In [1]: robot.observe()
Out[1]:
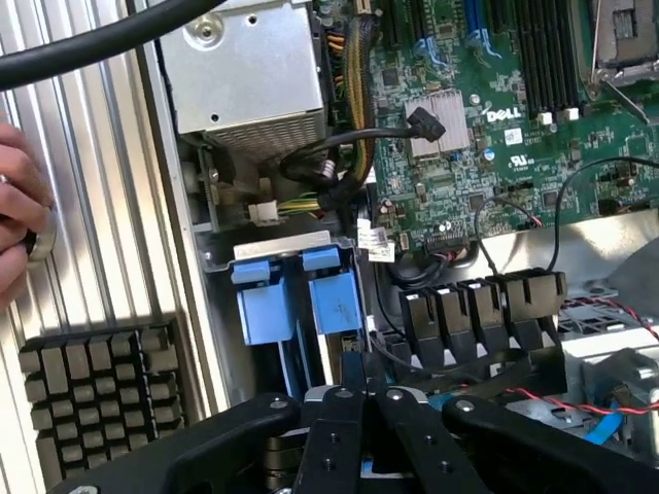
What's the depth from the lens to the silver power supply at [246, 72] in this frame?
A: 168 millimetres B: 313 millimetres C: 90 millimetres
A
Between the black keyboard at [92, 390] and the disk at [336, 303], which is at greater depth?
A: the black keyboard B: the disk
A
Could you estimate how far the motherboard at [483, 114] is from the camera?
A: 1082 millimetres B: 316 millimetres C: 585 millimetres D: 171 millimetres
B
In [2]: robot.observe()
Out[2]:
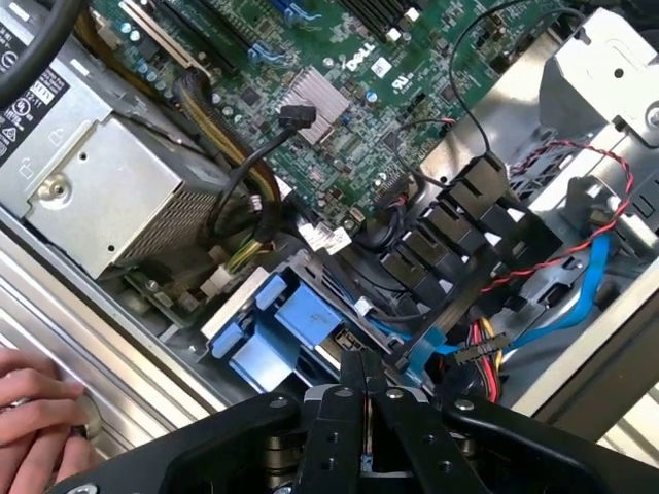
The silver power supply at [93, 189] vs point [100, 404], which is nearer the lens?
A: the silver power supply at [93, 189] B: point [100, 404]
A
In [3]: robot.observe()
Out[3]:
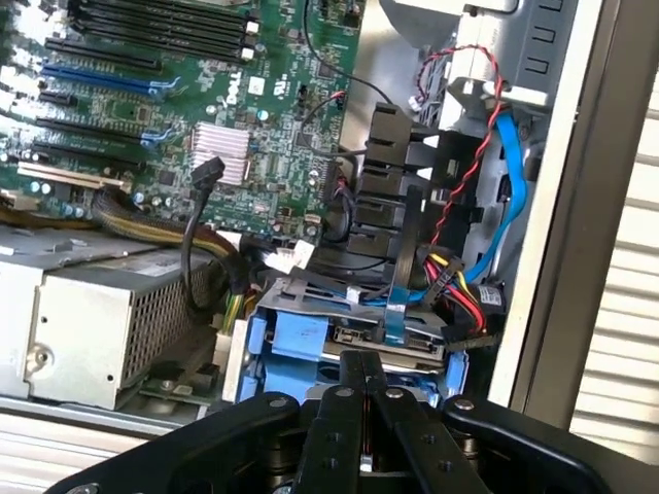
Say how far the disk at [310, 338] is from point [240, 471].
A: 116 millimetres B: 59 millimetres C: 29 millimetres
A
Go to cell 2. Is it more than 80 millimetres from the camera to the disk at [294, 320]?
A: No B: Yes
B
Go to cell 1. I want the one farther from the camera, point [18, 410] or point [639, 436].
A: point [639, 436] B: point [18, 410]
B
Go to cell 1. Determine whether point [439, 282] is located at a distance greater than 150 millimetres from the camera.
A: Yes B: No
A
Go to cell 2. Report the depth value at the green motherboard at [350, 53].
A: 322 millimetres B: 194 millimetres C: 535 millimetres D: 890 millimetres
A
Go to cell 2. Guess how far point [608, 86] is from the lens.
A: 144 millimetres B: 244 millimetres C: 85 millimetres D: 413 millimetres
B
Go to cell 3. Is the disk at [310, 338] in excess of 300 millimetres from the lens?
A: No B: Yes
A
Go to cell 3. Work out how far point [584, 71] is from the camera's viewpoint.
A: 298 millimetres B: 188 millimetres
B
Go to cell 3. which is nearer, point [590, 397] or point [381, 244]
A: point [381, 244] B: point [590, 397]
A
